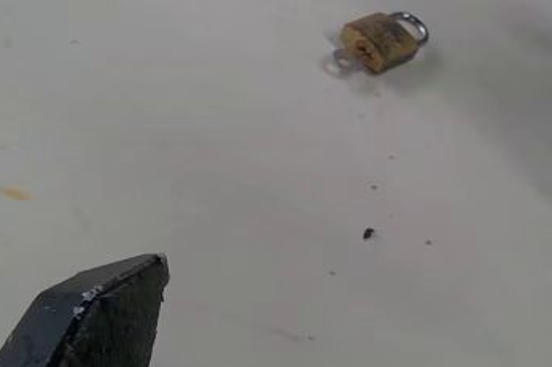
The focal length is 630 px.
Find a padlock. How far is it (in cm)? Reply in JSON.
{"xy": [377, 43], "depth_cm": 21.6}
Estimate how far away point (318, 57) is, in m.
0.207
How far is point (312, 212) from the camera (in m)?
0.169
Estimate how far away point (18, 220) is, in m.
0.134
